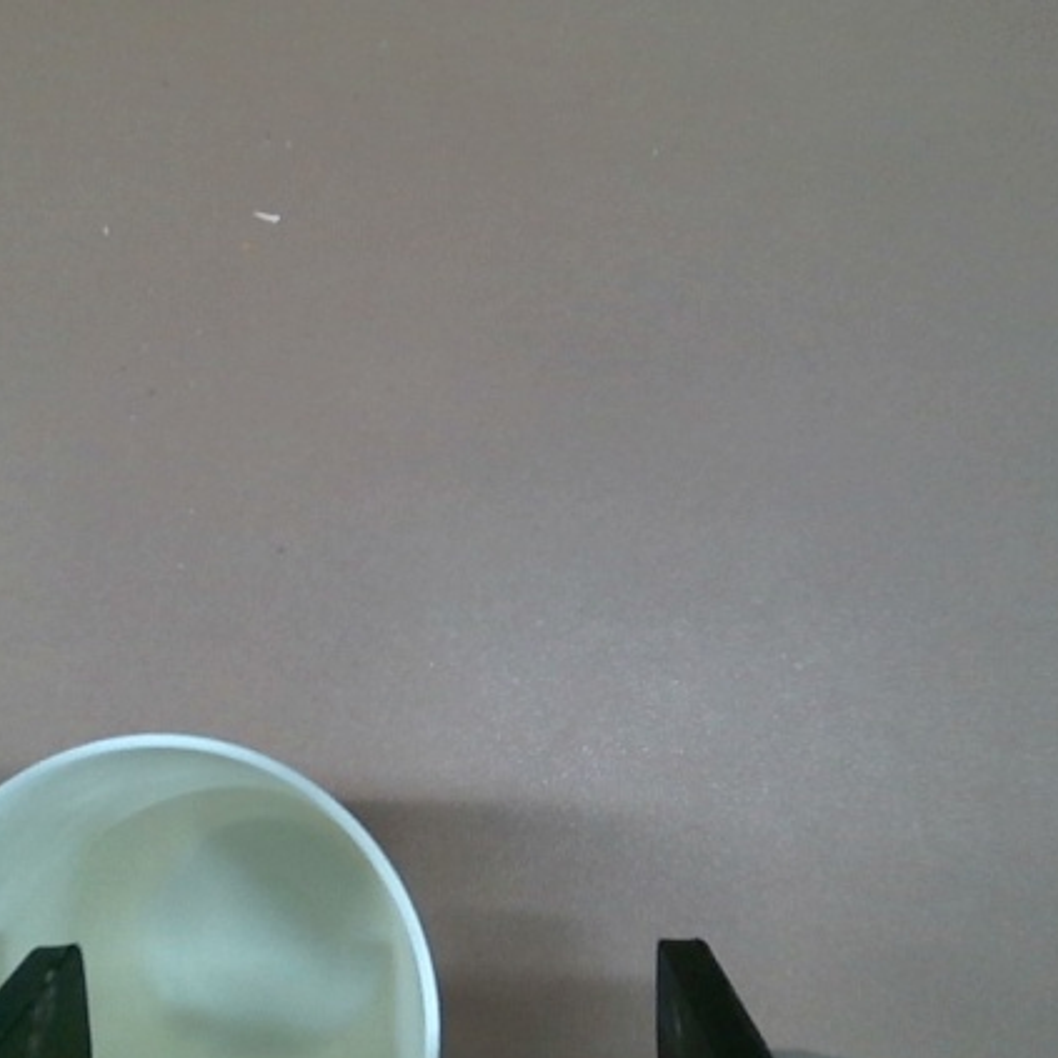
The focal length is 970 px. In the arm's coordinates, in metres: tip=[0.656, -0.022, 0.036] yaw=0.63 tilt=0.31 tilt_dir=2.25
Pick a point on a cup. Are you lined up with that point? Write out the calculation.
Cup: pixel (261, 976)
Spot straight below the gripper: (385, 928)
Error right in the picture ≈ -0.026 m
Error up in the picture ≈ -0.010 m
Picture right, in the arm's axes = (cos(yaw), sin(yaw)) = (cos(0.63), sin(0.63)) = (0.808, 0.589)
Picture up, in the arm's axes = (-sin(yaw), cos(yaw)) = (-0.589, 0.808)
Move = error right · picture right + error up · picture up = -0.026 · (0.808, 0.589) + (-0.010) · (-0.589, 0.808) = (-0.015, -0.023) m
Target = tip + move = (0.656, -0.022) + (-0.015, -0.023) = (0.641, -0.045) m
Distance to move = √((-0.015)² + (-0.023)²) = 0.027 m
Lined up (within 0.02 m)? 0.027 ≥ 0.02, so no
